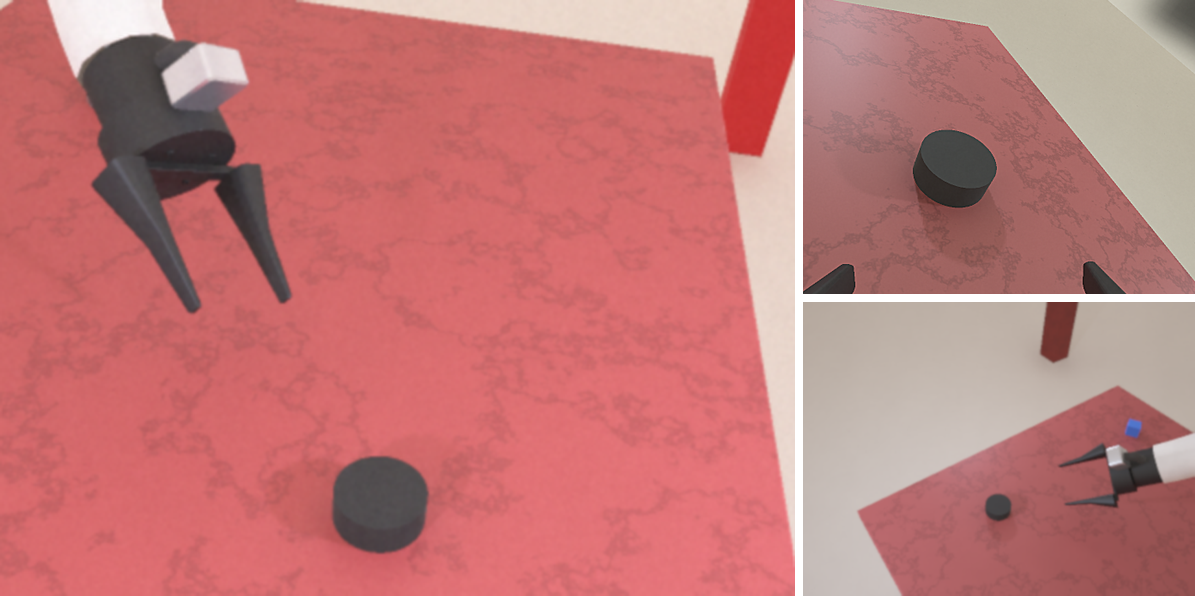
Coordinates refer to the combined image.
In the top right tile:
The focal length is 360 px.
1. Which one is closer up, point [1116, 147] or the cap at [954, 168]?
The cap at [954, 168].
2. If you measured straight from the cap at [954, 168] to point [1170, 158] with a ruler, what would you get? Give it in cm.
~257.4 cm.
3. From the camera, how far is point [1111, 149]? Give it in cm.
~224.4 cm.
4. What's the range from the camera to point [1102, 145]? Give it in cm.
~222.9 cm.
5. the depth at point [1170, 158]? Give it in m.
~2.497 m.
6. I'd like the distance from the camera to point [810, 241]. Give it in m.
~0.183 m.
